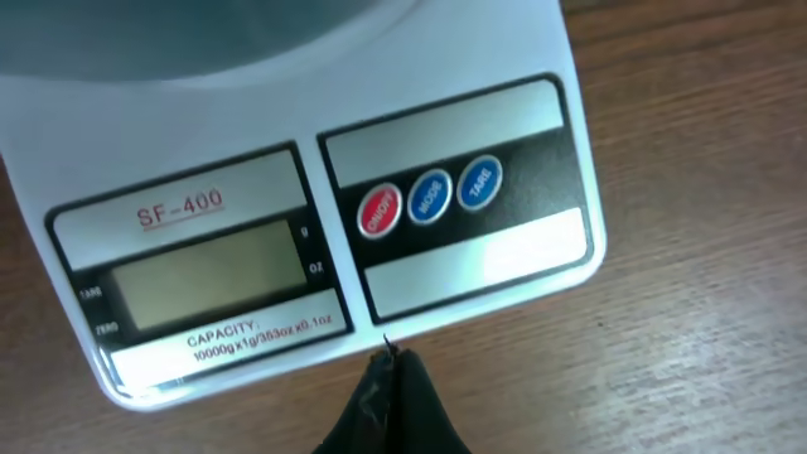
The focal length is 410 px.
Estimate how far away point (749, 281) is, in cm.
14.0
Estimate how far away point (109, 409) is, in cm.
13.0
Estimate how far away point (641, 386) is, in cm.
14.0
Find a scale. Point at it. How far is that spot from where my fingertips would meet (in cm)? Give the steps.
Where the fingertips would meet: at (399, 372), depth ≈ 9.5 cm
Scale: at (300, 194), depth ≈ 11.1 cm
Forward = object depth - fingertip depth = 11.1 - 9.5 = 1.6 cm
Right of the fingertips ≈ -2.7 cm
Down from the fingertips ≈ -4.3 cm
Distance = √(forward² + right² + down²) = √(1.6² + (-2.7)² + (-4.3)²) = 5.3 cm
